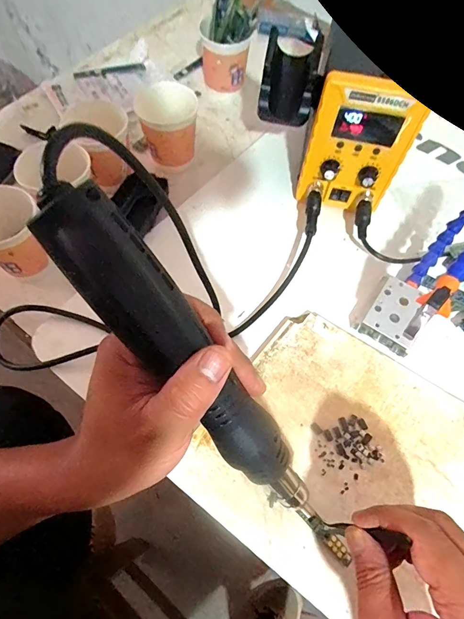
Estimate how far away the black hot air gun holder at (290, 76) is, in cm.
36.2
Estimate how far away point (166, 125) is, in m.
0.396
